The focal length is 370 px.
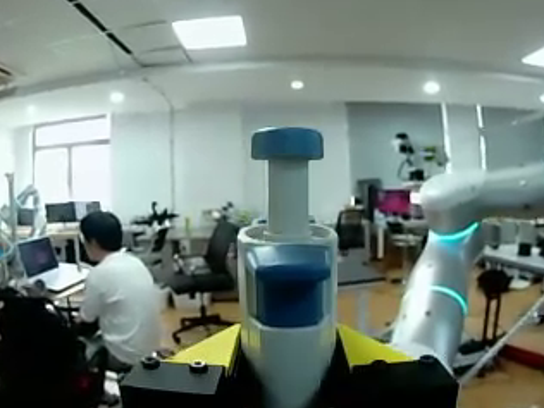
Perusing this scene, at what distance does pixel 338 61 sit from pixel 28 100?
3889 millimetres

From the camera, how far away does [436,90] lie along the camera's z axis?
4599 mm

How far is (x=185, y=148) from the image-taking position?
17.247 ft

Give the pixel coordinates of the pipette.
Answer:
[286, 331]

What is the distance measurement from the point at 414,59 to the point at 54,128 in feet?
17.907

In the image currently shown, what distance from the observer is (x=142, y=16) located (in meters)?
2.516

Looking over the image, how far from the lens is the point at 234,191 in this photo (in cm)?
525.8

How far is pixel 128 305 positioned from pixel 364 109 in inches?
186.70

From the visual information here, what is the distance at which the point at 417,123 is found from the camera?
544.5 centimetres

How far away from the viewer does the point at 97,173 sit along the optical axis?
5273 mm

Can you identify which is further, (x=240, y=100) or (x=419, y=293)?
(x=240, y=100)

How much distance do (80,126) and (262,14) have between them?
13.016 feet

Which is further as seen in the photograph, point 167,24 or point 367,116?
point 367,116

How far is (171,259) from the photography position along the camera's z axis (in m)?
3.213

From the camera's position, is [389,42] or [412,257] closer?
[389,42]

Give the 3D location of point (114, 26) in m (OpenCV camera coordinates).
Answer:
(-1.335, -1.469, 2.600)

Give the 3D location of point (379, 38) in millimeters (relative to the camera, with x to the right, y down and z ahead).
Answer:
(1041, -1609, 3196)

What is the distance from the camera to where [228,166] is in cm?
526.8
